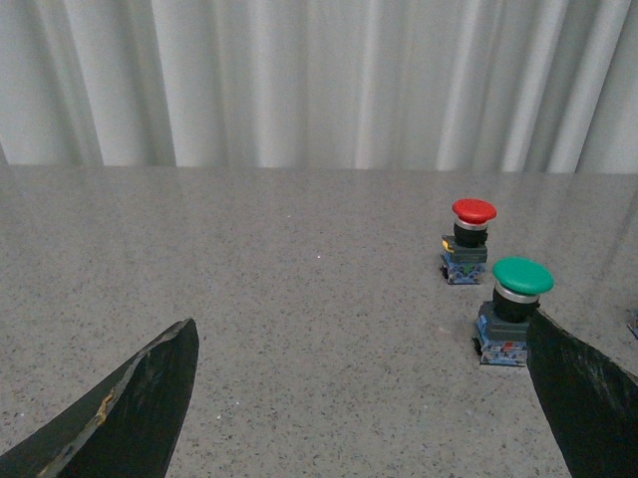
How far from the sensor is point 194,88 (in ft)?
2.061

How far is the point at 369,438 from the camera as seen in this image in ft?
0.798

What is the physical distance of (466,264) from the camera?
1.226 ft

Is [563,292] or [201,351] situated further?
[563,292]

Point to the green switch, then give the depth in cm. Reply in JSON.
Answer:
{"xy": [521, 277], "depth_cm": 26.5}

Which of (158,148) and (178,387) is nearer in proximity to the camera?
(178,387)

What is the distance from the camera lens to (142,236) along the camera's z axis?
1.535 feet

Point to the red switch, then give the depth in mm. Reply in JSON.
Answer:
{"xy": [474, 210], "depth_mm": 353}

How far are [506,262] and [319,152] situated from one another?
1.514 feet

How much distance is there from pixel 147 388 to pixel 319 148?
25.25 inches

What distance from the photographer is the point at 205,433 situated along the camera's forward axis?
0.806 ft

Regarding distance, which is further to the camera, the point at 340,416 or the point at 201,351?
the point at 201,351

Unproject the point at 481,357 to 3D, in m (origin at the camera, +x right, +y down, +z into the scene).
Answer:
(0.122, 0.083, 0.295)

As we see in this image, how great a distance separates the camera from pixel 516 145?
2.145 ft

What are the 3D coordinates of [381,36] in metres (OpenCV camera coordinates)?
(0.092, -0.307, 0.580)

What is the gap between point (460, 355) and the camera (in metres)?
0.305

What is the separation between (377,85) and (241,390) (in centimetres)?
50.7

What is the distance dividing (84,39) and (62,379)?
20.76 inches

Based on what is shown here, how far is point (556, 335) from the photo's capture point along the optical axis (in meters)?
0.089
